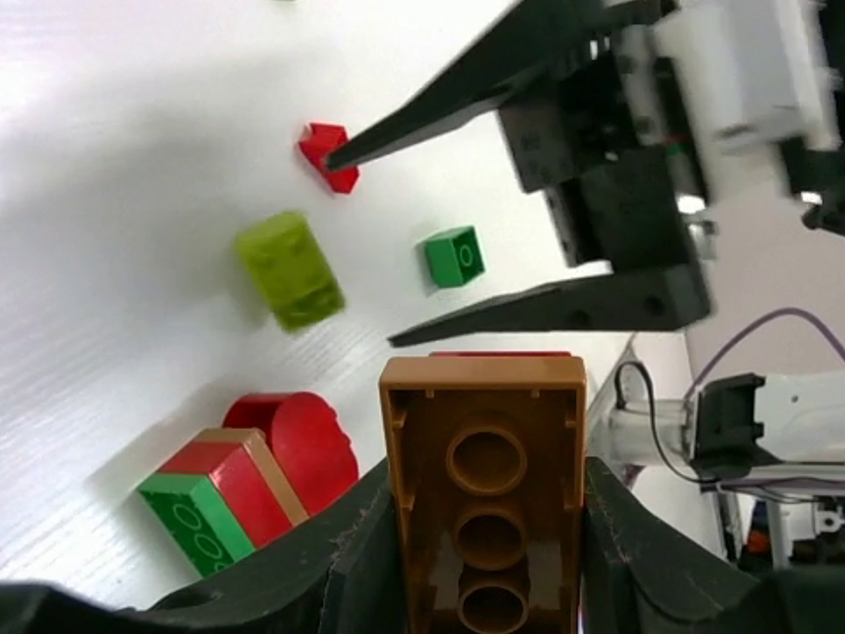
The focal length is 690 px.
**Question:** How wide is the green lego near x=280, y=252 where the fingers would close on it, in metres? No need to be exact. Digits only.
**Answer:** 0.03

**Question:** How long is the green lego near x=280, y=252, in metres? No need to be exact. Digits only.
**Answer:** 0.05

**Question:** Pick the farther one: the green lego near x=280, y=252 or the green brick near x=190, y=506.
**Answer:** green lego

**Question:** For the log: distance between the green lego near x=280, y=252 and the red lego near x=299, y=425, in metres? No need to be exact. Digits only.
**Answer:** 0.08

